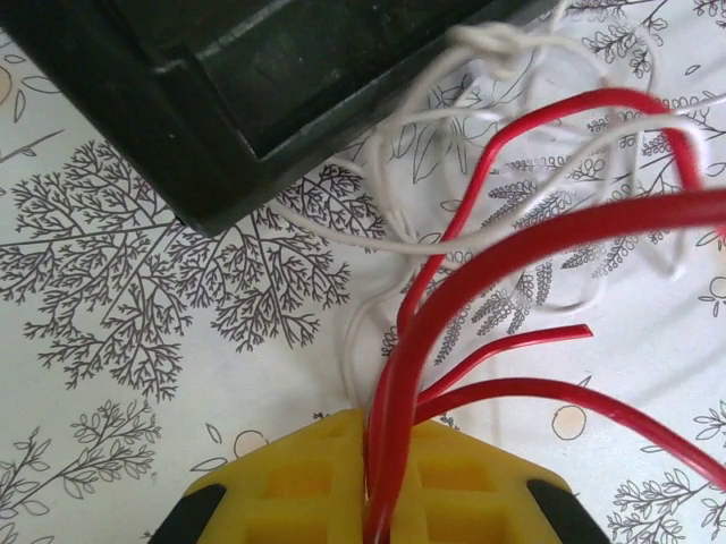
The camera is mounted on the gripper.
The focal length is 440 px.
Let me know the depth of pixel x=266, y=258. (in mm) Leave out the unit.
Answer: 101
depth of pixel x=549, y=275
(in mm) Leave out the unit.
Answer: 106
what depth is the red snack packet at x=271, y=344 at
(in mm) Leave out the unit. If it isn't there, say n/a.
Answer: n/a
